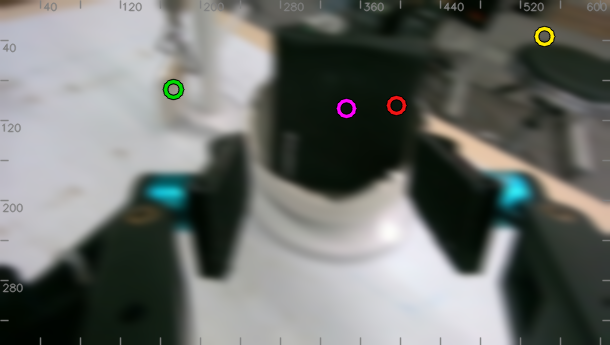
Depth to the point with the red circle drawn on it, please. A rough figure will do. ~0.20 meters.
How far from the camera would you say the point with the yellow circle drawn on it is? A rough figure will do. ~1.45 meters.
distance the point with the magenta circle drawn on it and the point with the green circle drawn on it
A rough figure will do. ~0.17 meters.
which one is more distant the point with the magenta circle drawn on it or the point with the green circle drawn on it The point with the green circle drawn on it.
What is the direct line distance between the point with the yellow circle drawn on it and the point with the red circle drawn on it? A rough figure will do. ~1.74 meters.
